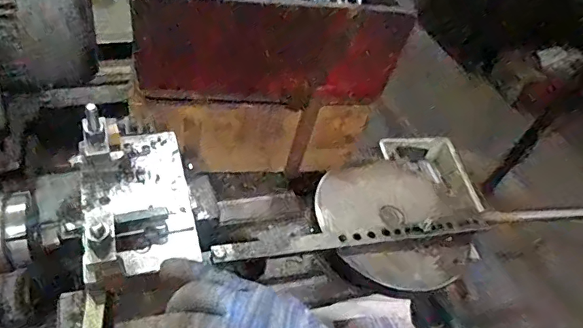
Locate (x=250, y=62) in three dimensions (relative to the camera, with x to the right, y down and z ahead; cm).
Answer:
(-5.5, -13.5, 60.5)

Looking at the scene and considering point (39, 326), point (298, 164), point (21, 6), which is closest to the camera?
point (39, 326)

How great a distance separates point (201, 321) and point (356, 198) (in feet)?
1.182

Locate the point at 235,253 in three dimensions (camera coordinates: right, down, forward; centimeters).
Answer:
(-6.3, 9.8, 50.6)

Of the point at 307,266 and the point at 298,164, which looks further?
the point at 298,164

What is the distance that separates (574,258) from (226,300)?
2.048 ft

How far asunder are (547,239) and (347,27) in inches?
16.72

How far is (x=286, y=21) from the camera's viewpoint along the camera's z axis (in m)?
0.565

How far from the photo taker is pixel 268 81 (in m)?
0.634

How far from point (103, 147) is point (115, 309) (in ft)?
0.538

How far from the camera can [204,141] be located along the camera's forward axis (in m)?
0.687

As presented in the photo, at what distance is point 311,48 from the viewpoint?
0.603 meters

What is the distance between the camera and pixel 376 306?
25.36 inches

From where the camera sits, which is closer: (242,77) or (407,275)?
(407,275)

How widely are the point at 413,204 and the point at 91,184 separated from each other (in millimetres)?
396

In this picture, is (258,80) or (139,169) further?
(258,80)

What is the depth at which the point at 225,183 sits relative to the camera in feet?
2.440

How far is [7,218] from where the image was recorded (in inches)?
14.75

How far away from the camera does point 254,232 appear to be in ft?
1.917

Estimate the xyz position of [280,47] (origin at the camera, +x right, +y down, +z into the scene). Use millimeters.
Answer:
(-16, -151, 594)

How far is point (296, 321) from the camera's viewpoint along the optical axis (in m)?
0.270

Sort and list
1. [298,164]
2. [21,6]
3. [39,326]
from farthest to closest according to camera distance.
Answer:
[298,164]
[21,6]
[39,326]

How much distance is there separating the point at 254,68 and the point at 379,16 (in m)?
0.168
